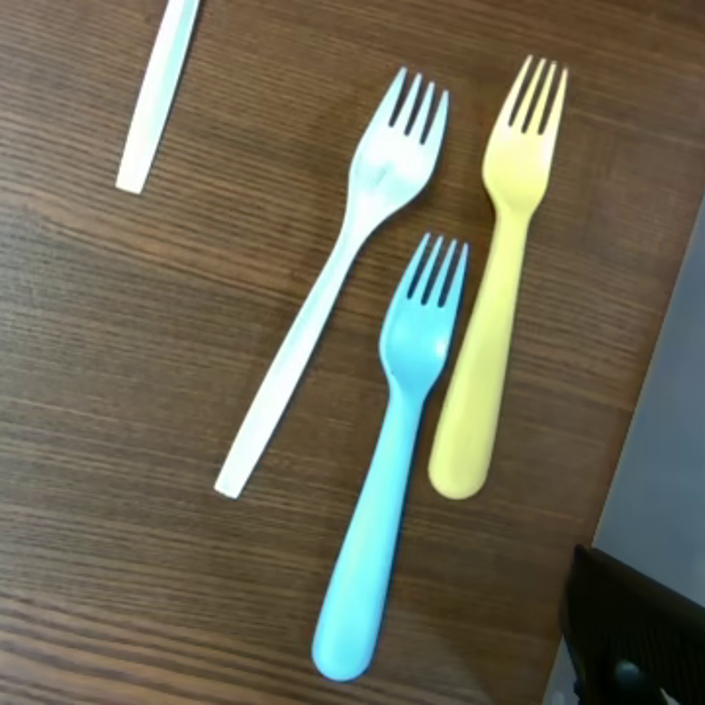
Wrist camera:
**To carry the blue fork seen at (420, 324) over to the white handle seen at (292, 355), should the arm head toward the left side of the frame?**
yes

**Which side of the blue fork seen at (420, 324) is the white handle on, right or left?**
left

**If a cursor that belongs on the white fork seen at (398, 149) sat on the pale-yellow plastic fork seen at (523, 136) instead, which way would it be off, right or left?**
right

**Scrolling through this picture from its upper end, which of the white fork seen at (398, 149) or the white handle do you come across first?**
the white fork

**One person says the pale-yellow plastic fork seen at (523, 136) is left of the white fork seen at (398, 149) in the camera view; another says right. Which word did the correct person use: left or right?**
right

